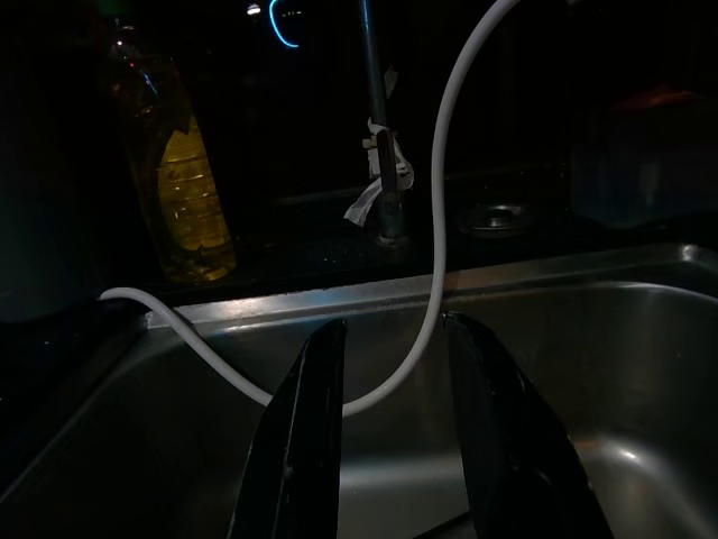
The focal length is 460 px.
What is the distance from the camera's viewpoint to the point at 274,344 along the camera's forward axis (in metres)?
0.41

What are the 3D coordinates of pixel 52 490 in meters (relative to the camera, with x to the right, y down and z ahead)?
(-0.198, 0.149, 0.291)

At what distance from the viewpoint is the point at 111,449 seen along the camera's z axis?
1.120 ft

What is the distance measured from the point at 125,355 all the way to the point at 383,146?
0.28 meters

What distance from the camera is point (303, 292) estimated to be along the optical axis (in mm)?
416

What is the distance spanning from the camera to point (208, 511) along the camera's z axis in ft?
1.37

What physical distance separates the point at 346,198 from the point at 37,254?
0.937ft

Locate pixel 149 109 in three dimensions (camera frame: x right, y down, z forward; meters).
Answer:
(-0.181, -0.132, 0.391)

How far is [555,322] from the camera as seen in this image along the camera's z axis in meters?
0.39

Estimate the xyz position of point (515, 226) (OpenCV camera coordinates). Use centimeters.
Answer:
(14.7, -3.3, 41.7)

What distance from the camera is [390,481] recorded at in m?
0.42

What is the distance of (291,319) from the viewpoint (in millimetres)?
405

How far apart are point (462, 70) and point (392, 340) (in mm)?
231

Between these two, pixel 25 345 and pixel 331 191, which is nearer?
pixel 25 345

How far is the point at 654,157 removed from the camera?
37.8 centimetres

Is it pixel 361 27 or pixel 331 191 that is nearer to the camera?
pixel 361 27

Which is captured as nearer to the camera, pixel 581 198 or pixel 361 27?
pixel 361 27

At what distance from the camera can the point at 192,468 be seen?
0.41 metres

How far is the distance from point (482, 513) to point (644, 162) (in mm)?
401

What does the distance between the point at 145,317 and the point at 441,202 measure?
0.977 feet

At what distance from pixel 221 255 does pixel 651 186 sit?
0.40 metres
